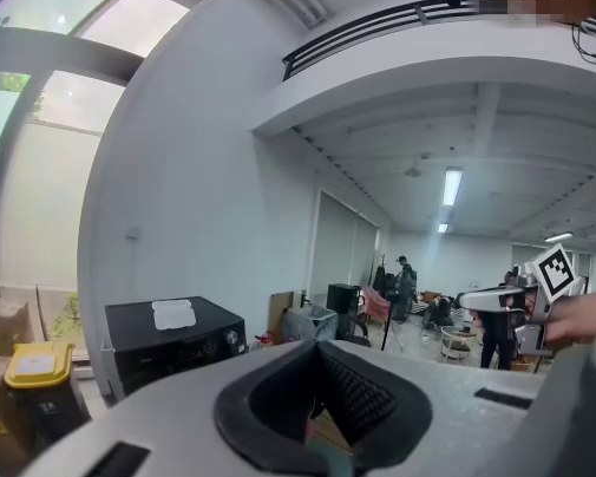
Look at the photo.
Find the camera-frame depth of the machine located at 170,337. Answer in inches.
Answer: 22.0 in
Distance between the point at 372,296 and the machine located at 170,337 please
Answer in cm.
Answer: 402.2 cm
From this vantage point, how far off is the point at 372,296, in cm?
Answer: 376.7 cm
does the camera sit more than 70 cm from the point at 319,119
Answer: Yes
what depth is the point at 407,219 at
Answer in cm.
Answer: 481.9 cm
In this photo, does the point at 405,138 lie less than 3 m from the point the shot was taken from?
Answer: Yes
